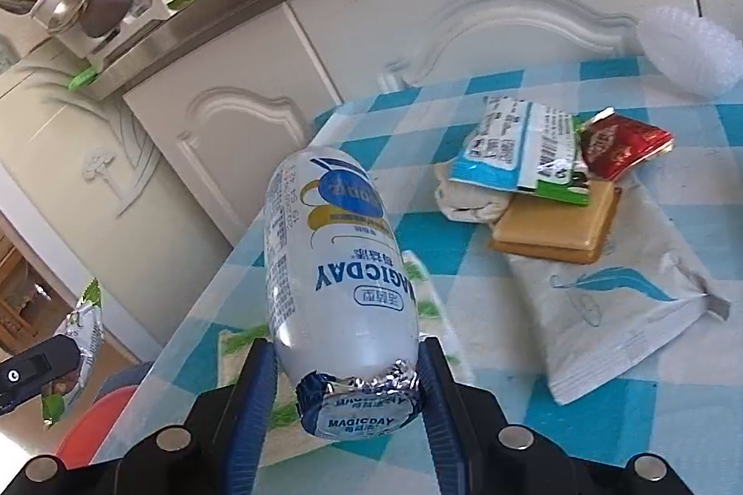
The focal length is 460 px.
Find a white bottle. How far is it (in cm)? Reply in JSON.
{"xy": [342, 310], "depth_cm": 10.7}
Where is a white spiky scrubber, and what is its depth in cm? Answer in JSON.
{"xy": [701, 55], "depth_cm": 23.7}
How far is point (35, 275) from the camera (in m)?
2.372
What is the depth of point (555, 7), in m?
0.351
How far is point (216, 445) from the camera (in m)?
0.078
